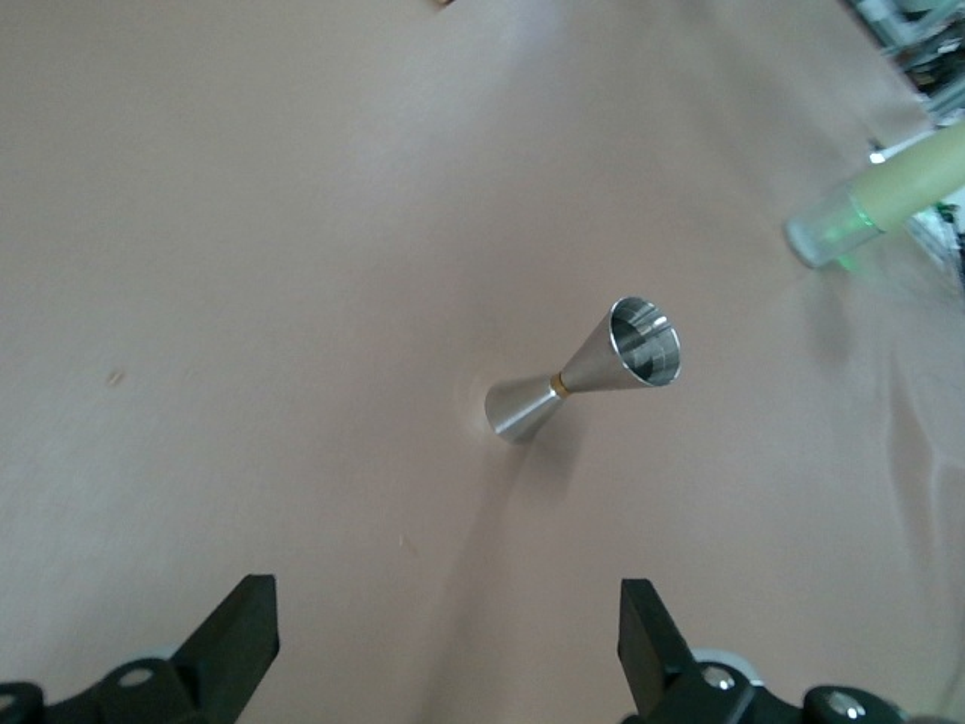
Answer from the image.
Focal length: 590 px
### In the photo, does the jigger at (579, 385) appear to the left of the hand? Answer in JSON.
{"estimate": false}

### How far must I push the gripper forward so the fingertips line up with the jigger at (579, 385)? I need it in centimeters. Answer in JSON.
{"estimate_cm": 15.1}

